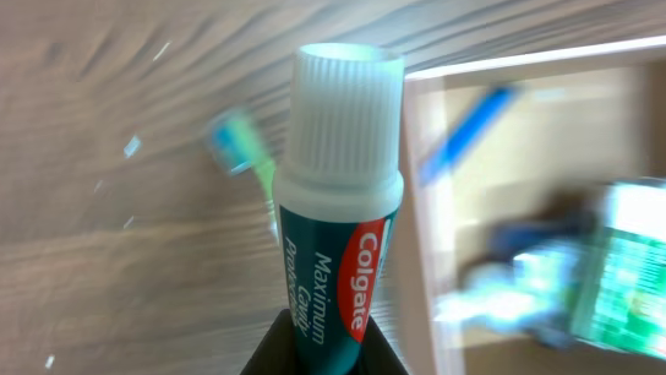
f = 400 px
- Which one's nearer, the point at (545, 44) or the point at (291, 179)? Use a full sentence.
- Of the point at (545, 44) and the point at (291, 179), the camera is closer to the point at (291, 179).
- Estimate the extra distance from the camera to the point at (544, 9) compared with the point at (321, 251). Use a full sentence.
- The additional distance from the camera to the point at (544, 9), beyond the point at (321, 251), is 196 mm.
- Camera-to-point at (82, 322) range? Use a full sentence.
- Looking through the camera, the point at (82, 322) is about 260 mm away.
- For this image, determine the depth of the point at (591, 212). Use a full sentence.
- Along the camera's viewing axis, the point at (591, 212) is 232 mm out.
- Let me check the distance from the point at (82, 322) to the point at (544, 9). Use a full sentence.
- The straight-line distance between the point at (82, 322) and the point at (544, 9) is 366 mm.
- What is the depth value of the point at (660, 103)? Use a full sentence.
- The point at (660, 103) lies at roughly 260 mm from the camera.
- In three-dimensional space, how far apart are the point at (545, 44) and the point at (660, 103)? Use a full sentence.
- Going straight from the point at (545, 44) to the point at (660, 103) covers 85 mm.
